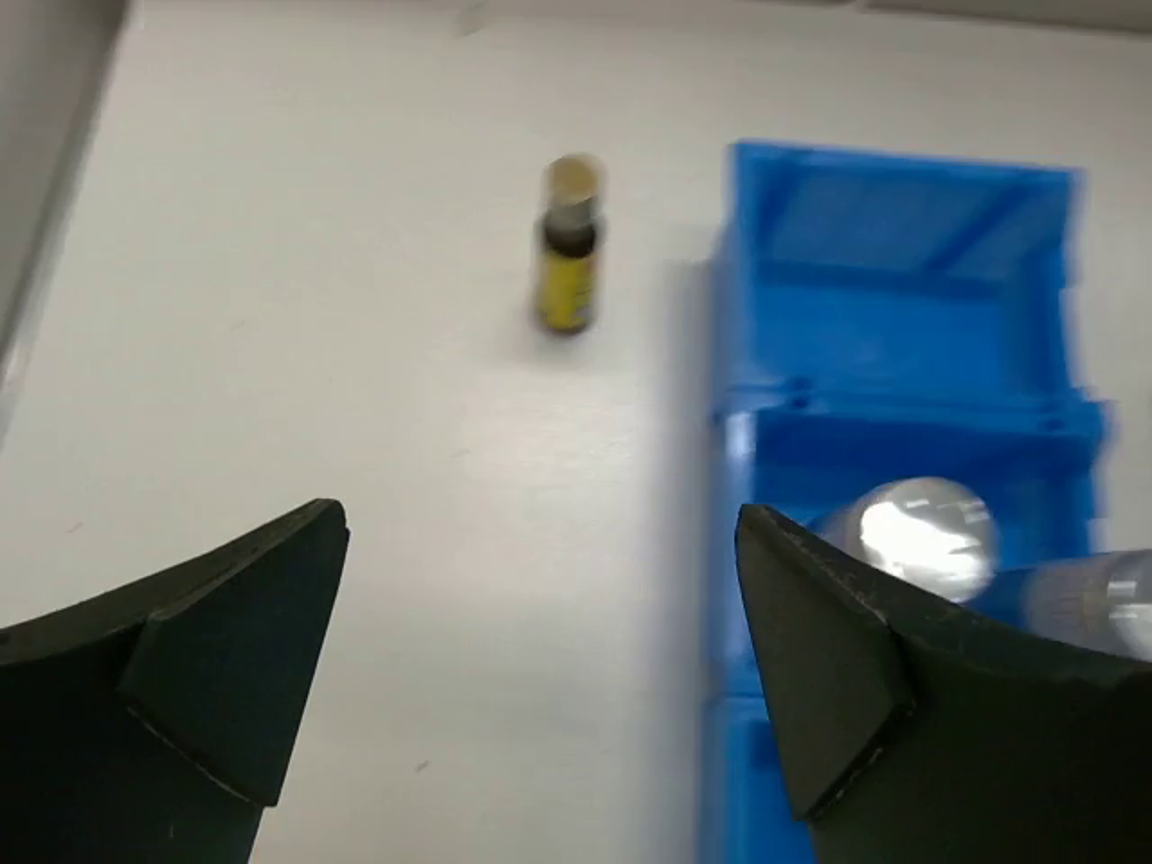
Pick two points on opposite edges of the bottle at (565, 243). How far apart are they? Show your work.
Physical span: about 3.4 cm
Edges: (538, 242), (597, 245)
Span in pixels = sqrt((597 - 538)^2 + (245 - 242)^2) = 59 px
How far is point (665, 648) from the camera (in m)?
0.439
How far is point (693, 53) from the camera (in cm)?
55.7
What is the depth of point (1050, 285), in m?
0.456
